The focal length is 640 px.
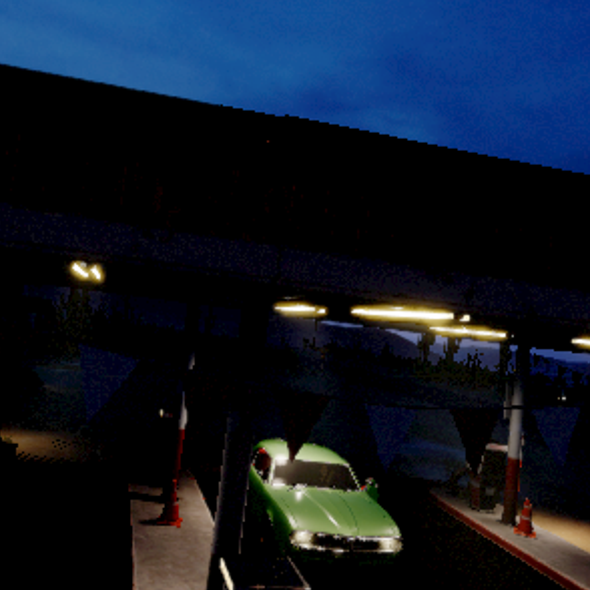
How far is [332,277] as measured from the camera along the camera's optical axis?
10.4 ft

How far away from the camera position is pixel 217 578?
6.16 meters

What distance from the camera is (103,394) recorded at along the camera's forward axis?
3.21 meters

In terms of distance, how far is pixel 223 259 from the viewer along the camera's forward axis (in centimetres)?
302

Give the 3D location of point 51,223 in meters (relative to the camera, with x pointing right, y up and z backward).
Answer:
(-1.11, 0.32, -2.81)

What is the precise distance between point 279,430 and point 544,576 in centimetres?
1256

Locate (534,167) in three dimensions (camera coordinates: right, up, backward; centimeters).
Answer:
(123, 66, -338)

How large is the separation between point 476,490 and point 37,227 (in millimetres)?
14211

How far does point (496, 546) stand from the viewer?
13.3 m

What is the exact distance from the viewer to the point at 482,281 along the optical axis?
3.39 m

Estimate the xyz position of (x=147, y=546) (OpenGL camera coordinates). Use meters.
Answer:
(-2.27, -3.81, -9.88)

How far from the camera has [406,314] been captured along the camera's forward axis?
303 inches

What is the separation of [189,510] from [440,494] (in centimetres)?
693

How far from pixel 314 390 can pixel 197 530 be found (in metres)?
31.8

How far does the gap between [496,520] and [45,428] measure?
1212 centimetres

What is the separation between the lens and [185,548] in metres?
10.0

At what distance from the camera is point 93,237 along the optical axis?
2.86 m
